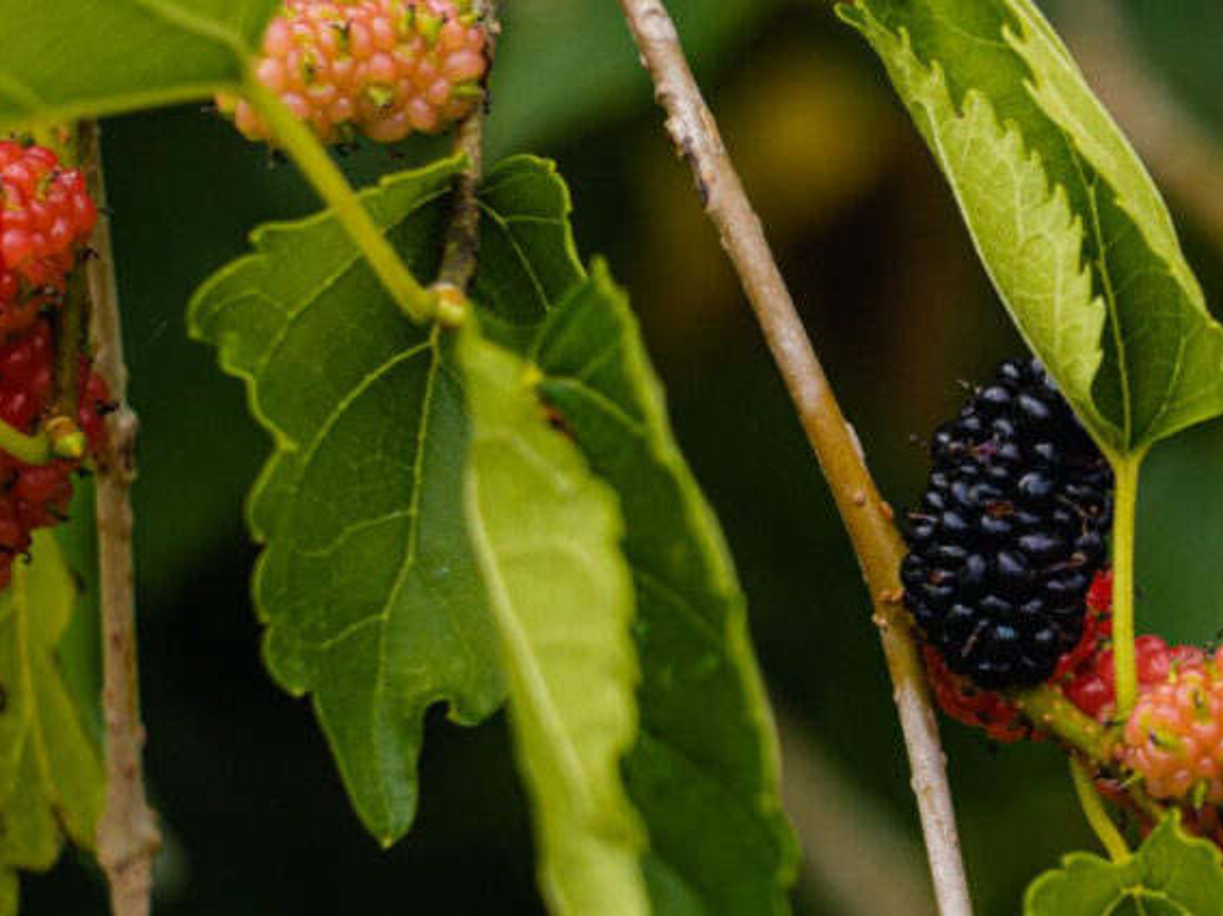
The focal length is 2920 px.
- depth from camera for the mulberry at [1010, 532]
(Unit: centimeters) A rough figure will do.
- Around 21cm
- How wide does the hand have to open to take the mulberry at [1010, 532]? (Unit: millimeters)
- Around 14mm
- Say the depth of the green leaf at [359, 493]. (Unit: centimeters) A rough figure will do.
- Around 21cm
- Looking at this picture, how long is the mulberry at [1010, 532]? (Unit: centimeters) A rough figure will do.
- Around 2cm
